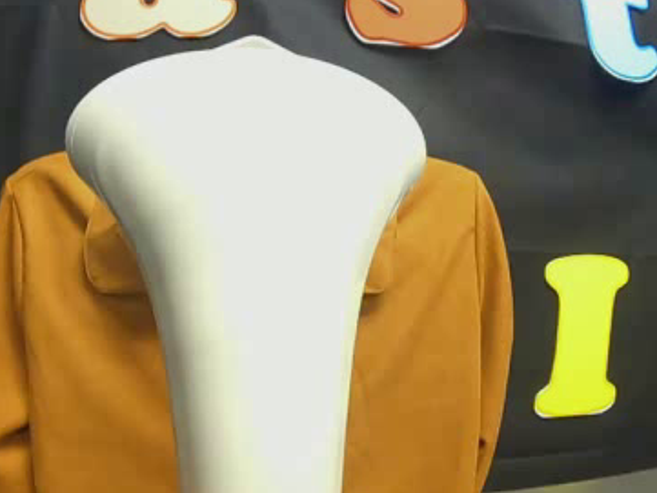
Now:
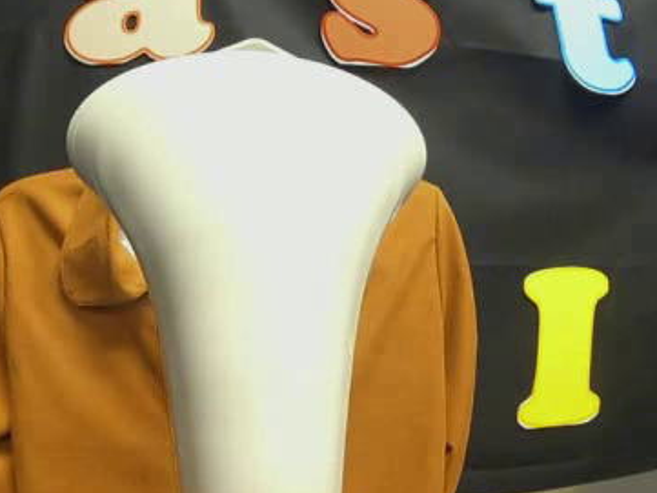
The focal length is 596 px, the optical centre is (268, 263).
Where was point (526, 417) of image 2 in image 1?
[543, 406]
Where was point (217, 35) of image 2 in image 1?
[238, 11]
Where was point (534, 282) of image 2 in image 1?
[555, 269]
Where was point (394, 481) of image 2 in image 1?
[426, 473]
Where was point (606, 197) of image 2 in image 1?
[630, 185]
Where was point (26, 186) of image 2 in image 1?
[45, 165]
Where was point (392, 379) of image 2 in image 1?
[426, 371]
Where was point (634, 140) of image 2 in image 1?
out of view
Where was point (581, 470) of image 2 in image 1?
[596, 462]
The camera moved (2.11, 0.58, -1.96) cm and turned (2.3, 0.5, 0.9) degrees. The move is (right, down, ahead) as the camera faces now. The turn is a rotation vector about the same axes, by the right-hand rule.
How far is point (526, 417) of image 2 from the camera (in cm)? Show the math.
In image 1: (543, 406)
Lens distortion: too large to triangulate
Depth by eye ≈ 91.8 cm
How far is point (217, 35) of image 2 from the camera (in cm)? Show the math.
In image 1: (238, 11)
Lens distortion: too large to triangulate
Depth by eye ≈ 85.4 cm
